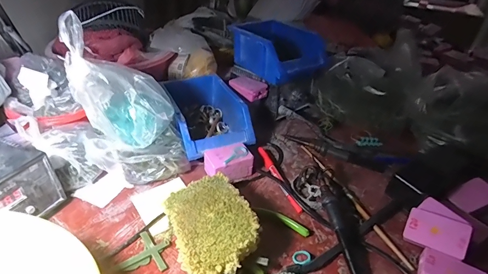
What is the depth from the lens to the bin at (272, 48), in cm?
63.9
